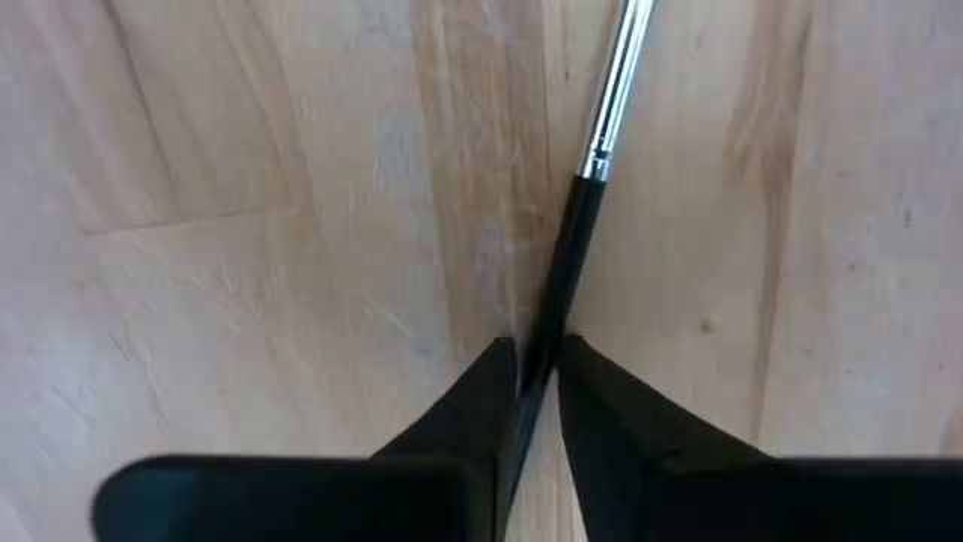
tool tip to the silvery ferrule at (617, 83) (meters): 0.059
